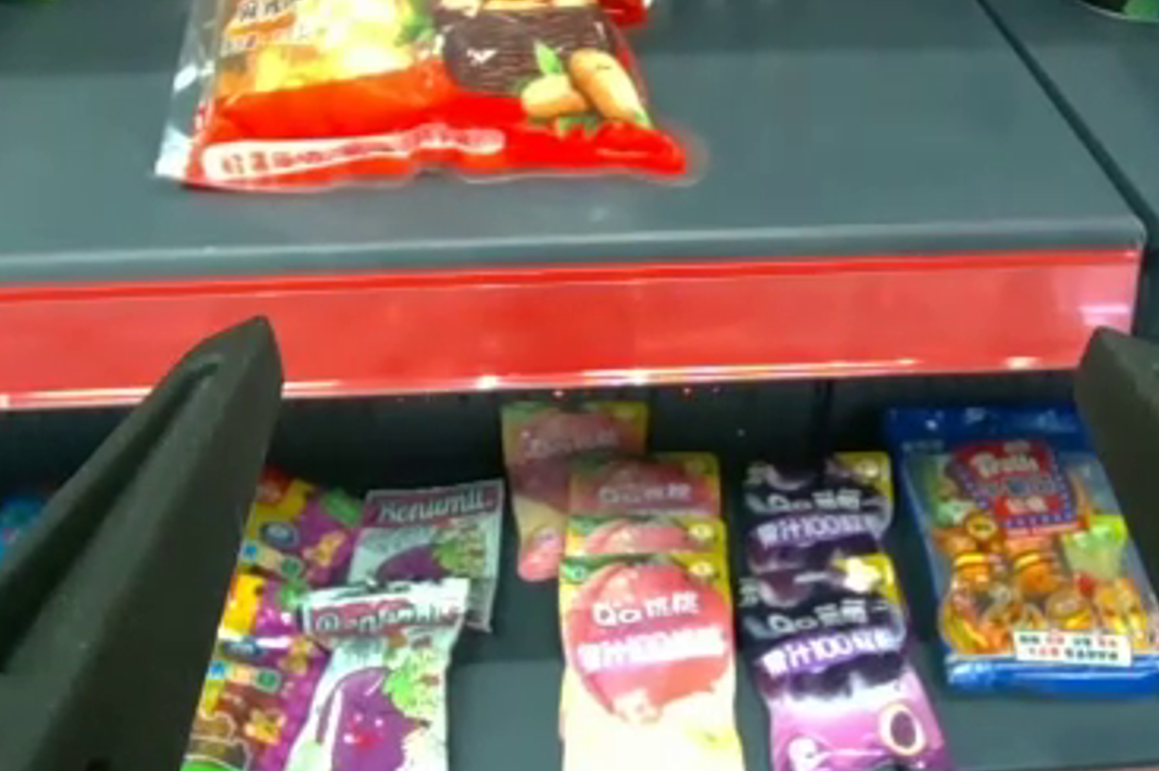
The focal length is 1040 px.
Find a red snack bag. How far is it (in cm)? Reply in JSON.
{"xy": [408, 45], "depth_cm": 35.2}
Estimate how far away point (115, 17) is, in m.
0.464
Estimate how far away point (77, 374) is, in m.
0.337
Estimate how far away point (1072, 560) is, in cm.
71.5
